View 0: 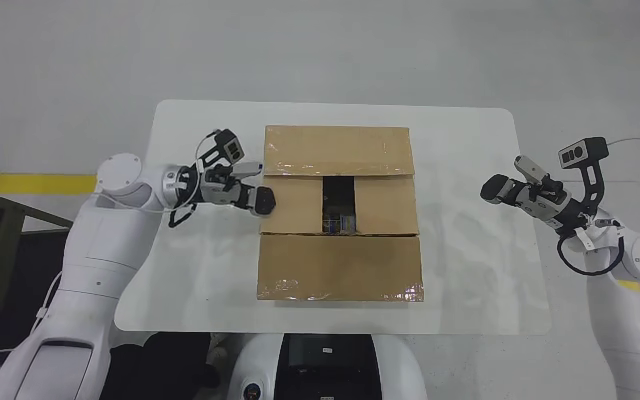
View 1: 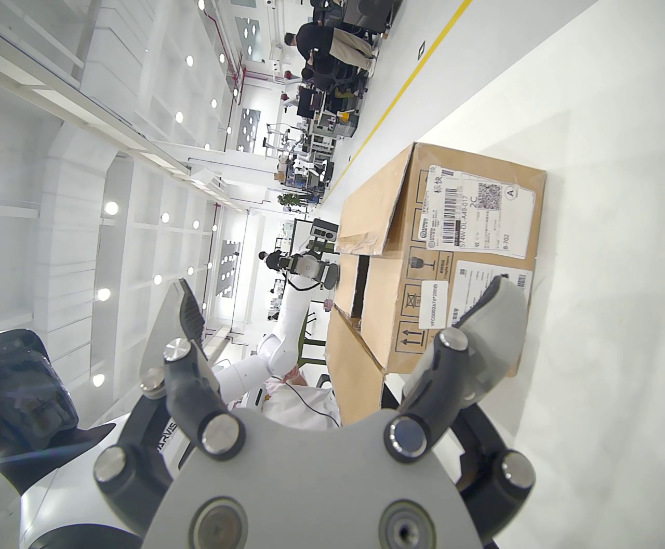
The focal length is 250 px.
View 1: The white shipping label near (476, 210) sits 25.6 centimeters from the camera.
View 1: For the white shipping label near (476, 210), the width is 7.9 centimeters.
